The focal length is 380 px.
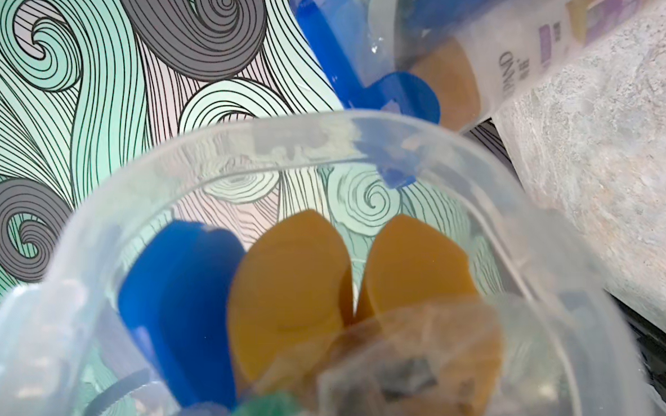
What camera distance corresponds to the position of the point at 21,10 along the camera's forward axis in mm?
533

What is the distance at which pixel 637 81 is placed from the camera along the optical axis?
0.225 m

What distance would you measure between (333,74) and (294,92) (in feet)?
1.434

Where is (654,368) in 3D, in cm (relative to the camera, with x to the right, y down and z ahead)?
(29.8, 14.0, 35.4)

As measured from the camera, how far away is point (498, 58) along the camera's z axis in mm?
139

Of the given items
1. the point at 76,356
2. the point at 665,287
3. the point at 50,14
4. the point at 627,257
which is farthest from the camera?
the point at 50,14

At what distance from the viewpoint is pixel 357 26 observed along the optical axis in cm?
13.4

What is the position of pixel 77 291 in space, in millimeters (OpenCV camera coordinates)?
(-53, 16, 76)

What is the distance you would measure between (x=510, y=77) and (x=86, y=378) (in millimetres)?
156

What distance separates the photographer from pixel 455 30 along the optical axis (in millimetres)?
134

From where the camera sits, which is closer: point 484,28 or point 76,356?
point 76,356

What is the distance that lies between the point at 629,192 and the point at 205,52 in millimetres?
518

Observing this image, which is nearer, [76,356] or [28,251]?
[76,356]

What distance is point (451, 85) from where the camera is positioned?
0.141 m

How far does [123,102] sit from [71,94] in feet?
0.251

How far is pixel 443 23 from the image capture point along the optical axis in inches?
5.23

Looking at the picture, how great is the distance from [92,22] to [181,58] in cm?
13.0

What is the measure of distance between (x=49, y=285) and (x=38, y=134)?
0.641 meters

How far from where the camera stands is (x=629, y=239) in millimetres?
312

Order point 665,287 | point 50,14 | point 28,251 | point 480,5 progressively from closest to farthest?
point 480,5
point 665,287
point 50,14
point 28,251

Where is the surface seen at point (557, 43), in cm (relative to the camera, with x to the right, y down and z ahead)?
(8.0, -5.5, 14.1)

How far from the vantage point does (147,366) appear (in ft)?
0.236

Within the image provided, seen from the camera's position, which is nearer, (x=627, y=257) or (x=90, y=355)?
(x=90, y=355)
